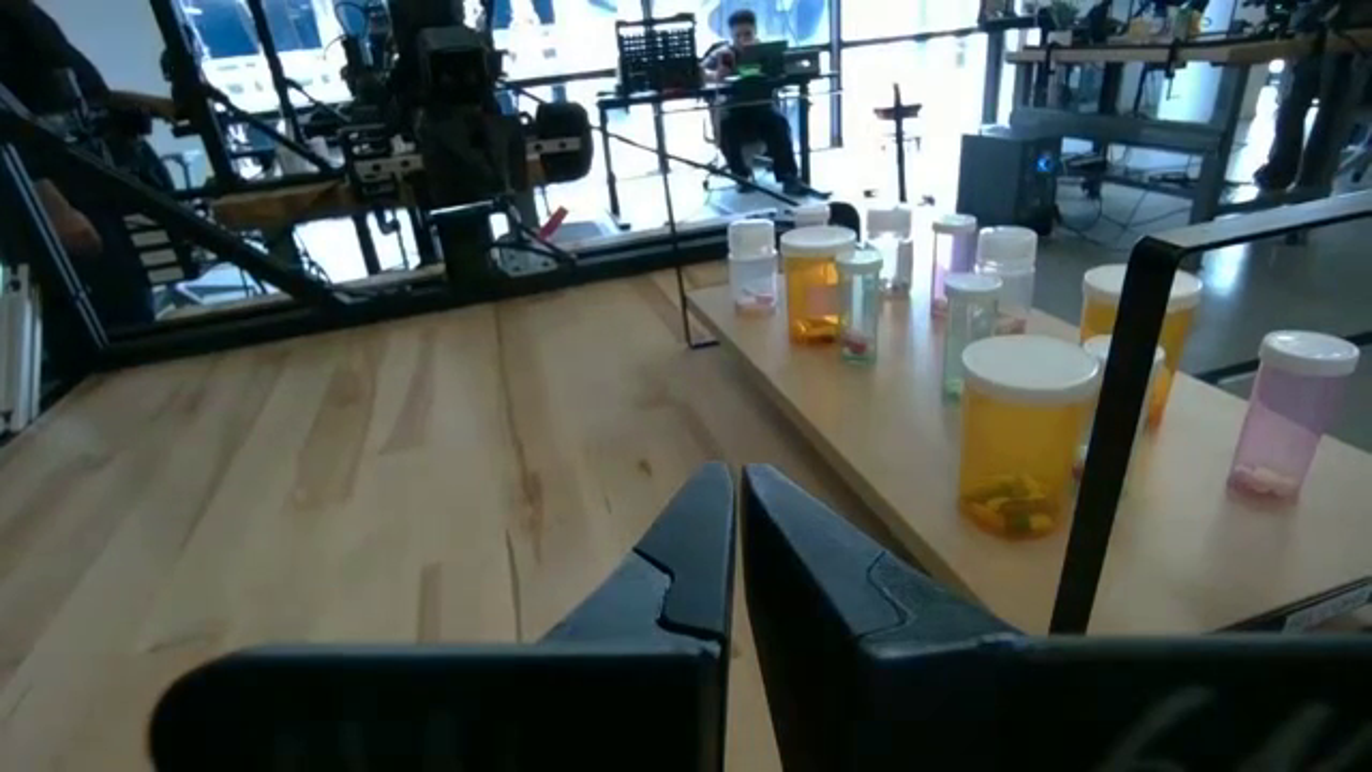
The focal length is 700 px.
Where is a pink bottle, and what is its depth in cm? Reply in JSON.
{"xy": [1287, 419], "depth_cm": 26.1}
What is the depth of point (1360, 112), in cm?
272.0
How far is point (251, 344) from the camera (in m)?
0.665
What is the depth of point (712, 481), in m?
0.098
